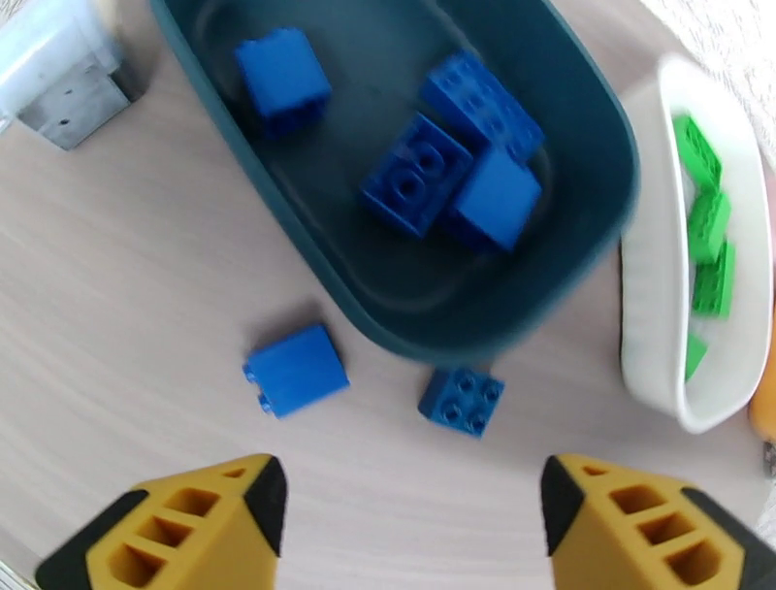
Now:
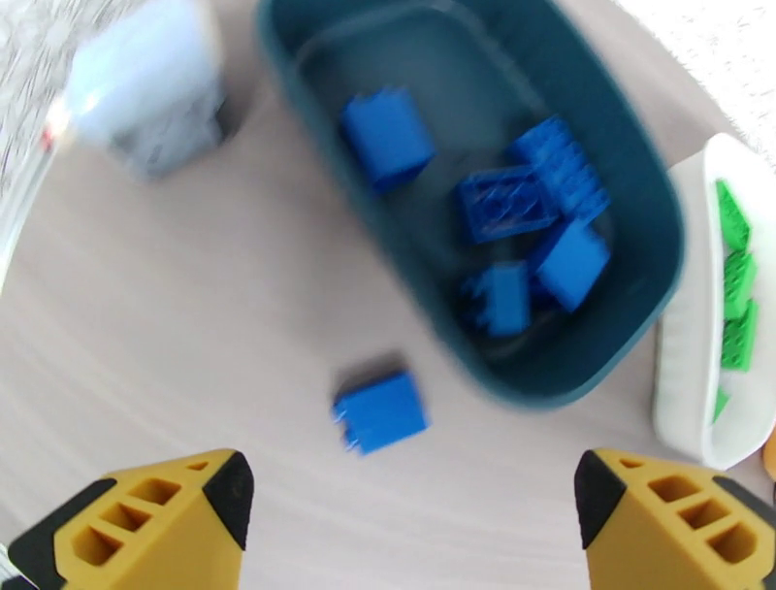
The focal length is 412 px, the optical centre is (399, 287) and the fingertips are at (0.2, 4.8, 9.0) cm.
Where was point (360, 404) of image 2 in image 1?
[268, 361]
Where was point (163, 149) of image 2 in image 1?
[73, 118]
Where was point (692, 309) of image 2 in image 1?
[655, 248]
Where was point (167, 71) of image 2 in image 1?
[61, 40]
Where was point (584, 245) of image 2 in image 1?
[510, 179]
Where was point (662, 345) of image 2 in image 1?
[624, 289]
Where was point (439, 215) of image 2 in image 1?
[347, 153]
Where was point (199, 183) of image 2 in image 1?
[111, 147]
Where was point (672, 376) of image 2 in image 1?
[638, 323]
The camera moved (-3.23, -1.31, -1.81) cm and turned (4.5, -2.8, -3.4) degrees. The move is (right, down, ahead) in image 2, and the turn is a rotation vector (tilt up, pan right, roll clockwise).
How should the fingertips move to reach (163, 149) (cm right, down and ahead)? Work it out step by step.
Same point in image 1: (73, 118)
Lens distortion: too large to triangulate
Depth by eye: about 15.7 cm
Right of the camera: about -10.9 cm
Down from the camera: about -6.4 cm
Offset = (right, down, depth) - fingertips = (-10.9, -6.4, 15.7) - (0.2, 4.8, 9.0) = (-11.1, -11.2, 6.7) cm
Would the fingertips close on that exact spot? no
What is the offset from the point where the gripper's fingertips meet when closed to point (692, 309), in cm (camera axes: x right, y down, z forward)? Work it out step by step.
Same point in image 1: (655, 248)
Lens distortion: too large to triangulate
Depth by eye: about 20.7 cm
Right of the camera: about 18.6 cm
Down from the camera: about 1.4 cm
Offset = (right, down, depth) - fingertips = (18.6, 1.4, 20.7) - (0.2, 4.8, 9.0) = (18.4, -3.4, 11.7) cm
Would the fingertips close on that exact spot? no
